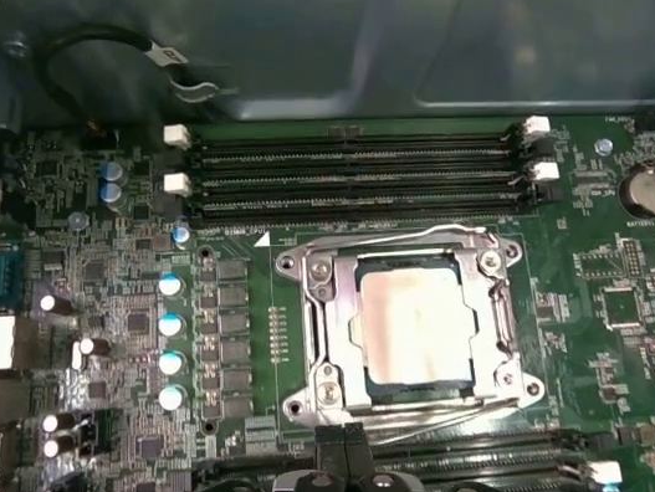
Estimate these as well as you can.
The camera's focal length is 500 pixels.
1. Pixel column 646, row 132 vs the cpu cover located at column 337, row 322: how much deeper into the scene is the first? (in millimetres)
about 43 millimetres
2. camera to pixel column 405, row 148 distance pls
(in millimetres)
about 212 millimetres
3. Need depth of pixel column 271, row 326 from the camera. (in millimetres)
about 190 millimetres
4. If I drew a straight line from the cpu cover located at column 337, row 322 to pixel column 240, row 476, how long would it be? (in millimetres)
about 65 millimetres
